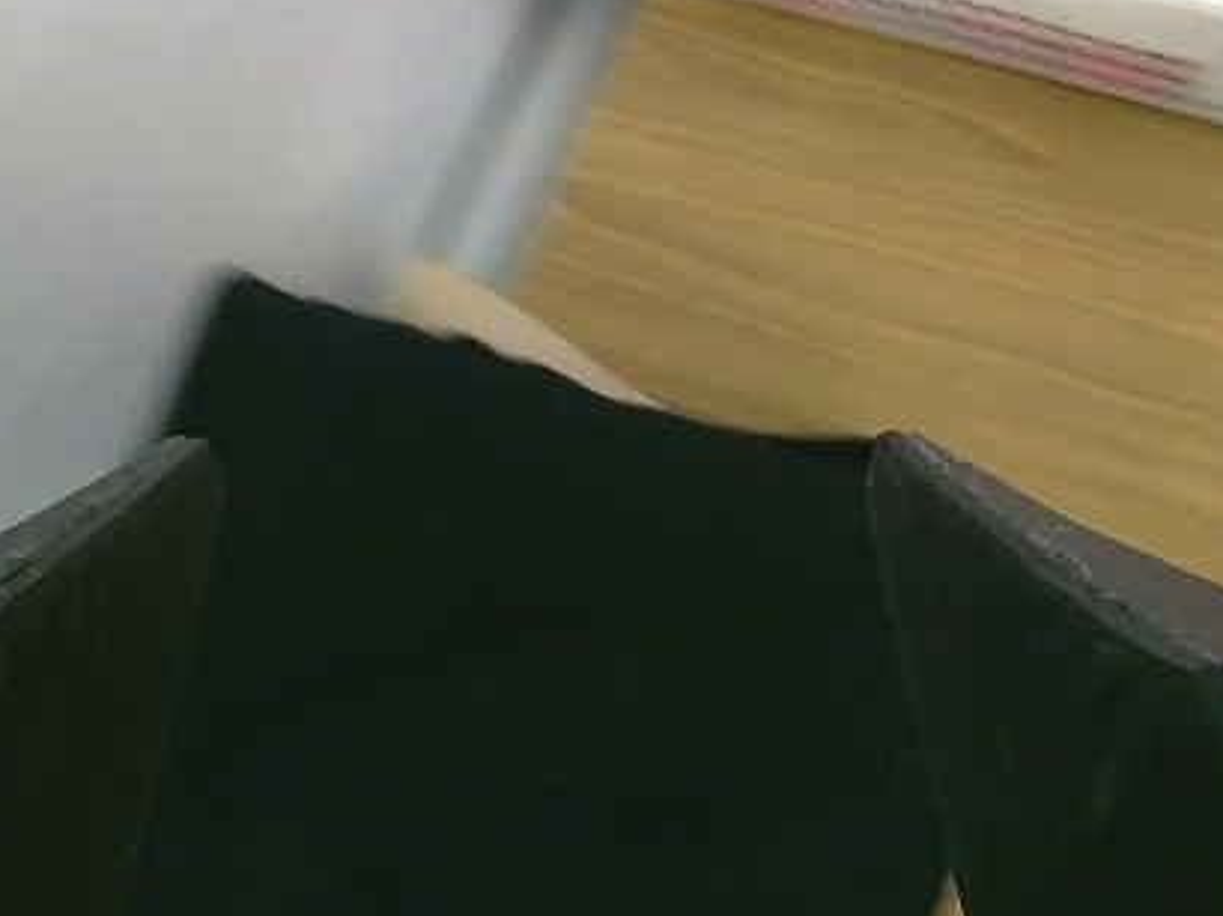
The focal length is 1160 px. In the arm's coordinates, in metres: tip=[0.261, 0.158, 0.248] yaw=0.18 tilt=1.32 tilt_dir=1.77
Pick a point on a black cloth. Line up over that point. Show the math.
Black cloth: at (547, 735)
Where the gripper would land: (622, 676)
Offset right in the picture ~ -0.021 m
Offset up in the picture ~ -0.014 m
Picture right, in the arm's axes = (cos(yaw), sin(yaw)) = (cos(0.18), sin(0.18)) = (0.984, 0.179)
Picture up, in the arm's axes = (-sin(yaw), cos(yaw)) = (-0.179, 0.984)
Move = offset right * picture right + offset up * picture up = -0.021 * (0.984, 0.179) + (-0.014) * (-0.179, 0.984) = (-0.018, -0.018) m
New position = tip + move = (0.261, 0.158) + (-0.018, -0.018) = (0.243, 0.140) m
Length of the move = sqrt((-0.018)**2 + (-0.018)**2) = 0.025 m
Lined up to begin with (within 0.02 m)? 0.025 >= 0.02, so no
